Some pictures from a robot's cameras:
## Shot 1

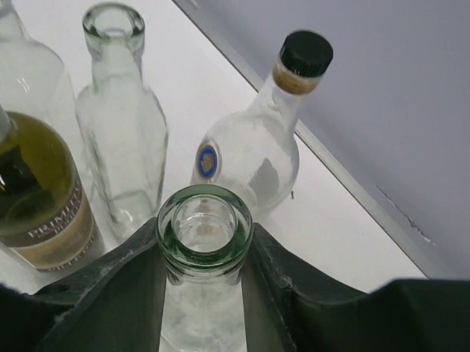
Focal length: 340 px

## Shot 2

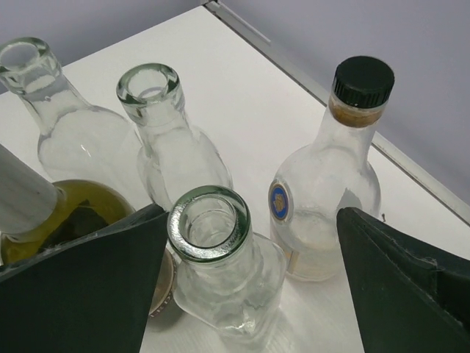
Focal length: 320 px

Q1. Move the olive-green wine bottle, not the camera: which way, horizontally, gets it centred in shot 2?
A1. right

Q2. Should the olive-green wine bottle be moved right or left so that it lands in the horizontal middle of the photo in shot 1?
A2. right

